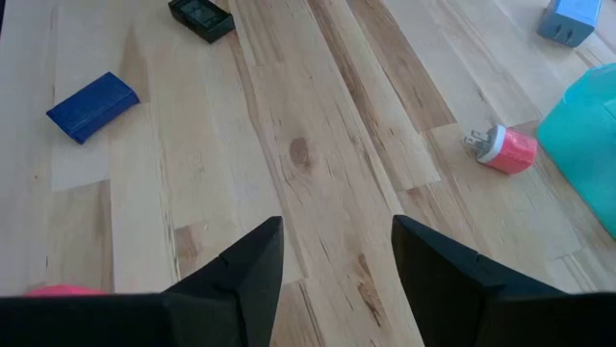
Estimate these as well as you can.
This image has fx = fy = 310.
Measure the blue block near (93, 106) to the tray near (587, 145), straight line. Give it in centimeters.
40.7 centimeters
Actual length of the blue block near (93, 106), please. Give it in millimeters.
62 millimeters
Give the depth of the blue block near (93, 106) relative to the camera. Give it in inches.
10.3 inches
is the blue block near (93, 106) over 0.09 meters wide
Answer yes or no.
no
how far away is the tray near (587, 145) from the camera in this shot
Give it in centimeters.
24.6 centimeters
